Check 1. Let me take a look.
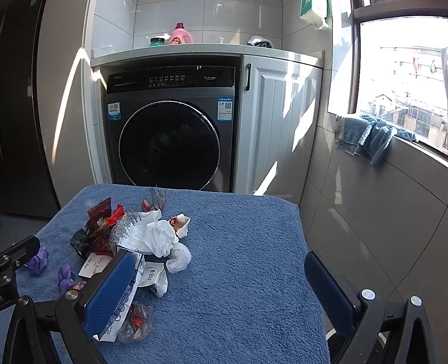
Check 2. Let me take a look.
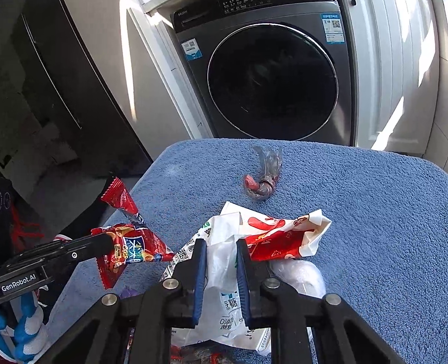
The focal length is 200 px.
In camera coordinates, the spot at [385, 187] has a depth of 210 mm.
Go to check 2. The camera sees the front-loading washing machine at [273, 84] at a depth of 637 mm.
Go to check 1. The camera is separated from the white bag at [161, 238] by 269 mm.
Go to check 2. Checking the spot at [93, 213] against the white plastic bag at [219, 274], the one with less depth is the white plastic bag at [219, 274].
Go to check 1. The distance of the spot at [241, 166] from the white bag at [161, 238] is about 777 mm.
